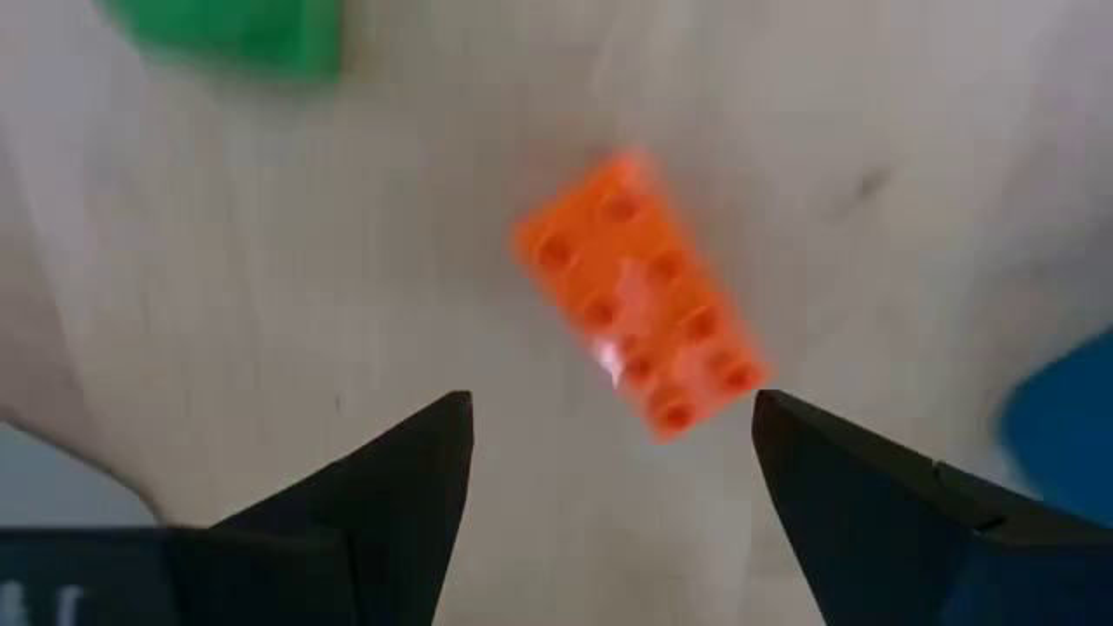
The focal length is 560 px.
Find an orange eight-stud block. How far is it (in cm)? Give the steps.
Location: (642, 298)
Edge pixels: (569, 186), (712, 413)
Span in the image = sqrt((712 - 569)^2 + (413 - 186)^2) = 268 px
True span: about 6.0 cm
Depth = focal length * true span / span in the image = 560 * 6.0 / 268 = 12.5 cm
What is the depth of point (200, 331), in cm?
14.1
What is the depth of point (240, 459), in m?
0.155
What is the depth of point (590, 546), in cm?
16.9
